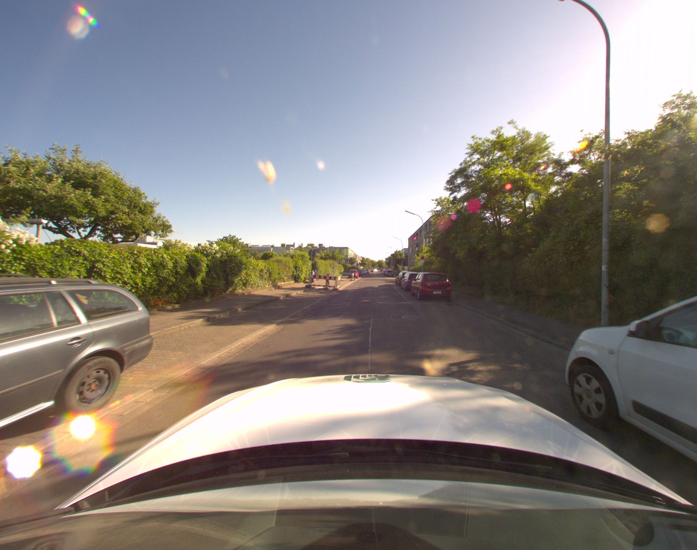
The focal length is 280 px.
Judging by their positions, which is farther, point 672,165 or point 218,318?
point 218,318

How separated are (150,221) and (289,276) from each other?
13.2 metres

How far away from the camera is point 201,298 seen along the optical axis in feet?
38.1

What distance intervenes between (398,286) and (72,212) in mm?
21960

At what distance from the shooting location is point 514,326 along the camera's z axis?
26.1 feet

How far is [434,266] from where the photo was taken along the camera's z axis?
2983 cm

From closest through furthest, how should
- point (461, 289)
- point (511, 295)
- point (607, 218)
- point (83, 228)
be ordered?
point (607, 218)
point (83, 228)
point (511, 295)
point (461, 289)

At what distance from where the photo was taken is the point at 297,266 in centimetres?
2508

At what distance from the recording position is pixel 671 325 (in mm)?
2157

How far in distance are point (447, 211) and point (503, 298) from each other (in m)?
15.0

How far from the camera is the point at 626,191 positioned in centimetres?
632

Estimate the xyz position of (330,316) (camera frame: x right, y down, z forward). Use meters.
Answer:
(-0.60, 1.40, 9.76)

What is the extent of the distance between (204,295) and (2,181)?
20.4 ft

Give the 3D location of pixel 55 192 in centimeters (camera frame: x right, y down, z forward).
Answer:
(-793, -222, 806)

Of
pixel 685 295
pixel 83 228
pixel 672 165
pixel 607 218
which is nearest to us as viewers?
pixel 685 295

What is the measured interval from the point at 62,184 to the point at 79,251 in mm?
3669

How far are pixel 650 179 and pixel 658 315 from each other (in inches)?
250

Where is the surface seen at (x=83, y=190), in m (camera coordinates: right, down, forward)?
(-8.06, -2.56, 9.01)

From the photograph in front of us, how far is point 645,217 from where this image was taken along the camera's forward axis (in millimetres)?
6133

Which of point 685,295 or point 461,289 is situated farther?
point 461,289

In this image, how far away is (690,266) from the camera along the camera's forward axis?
5166 millimetres

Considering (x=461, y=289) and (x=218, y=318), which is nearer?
(x=218, y=318)

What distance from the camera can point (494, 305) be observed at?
39.0ft
